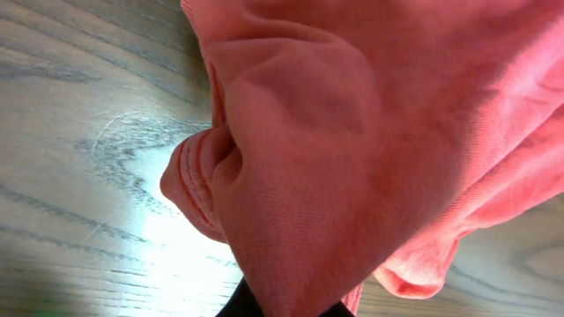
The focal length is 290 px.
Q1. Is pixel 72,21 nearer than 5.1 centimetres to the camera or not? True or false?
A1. false

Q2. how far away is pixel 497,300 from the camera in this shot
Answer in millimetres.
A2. about 250 millimetres

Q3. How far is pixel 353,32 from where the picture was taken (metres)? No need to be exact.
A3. about 0.11 metres

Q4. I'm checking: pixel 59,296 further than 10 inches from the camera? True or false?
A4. false

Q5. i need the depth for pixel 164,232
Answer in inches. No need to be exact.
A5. about 6 inches

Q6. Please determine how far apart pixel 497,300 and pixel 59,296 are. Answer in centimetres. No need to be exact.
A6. about 33 centimetres

